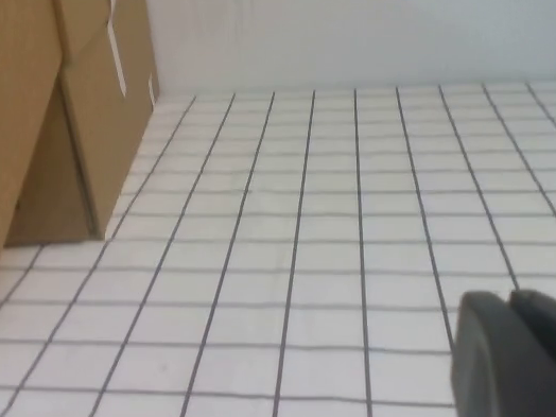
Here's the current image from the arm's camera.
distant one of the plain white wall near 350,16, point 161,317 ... The plain white wall near 350,16
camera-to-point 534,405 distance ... 77 millimetres
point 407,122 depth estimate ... 674 millimetres
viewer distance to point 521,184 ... 542 millimetres
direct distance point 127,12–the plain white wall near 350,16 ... 251 millimetres
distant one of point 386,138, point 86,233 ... Point 386,138
